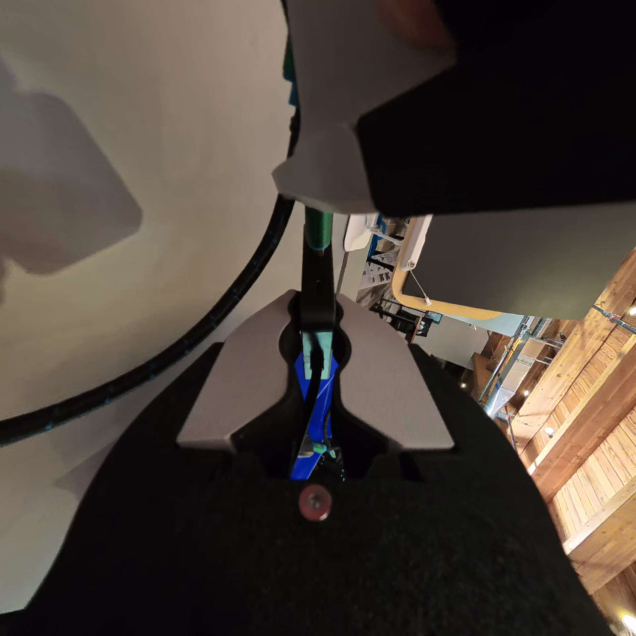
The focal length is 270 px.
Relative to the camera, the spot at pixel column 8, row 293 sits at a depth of 13 centimetres.
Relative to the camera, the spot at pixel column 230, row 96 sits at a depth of 19 centimetres.
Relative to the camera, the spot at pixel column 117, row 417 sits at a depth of 20 centimetres.
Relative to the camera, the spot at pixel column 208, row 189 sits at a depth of 20 centimetres.
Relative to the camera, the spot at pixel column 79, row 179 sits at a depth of 13 centimetres.
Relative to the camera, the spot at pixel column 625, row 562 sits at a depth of 262 centimetres.
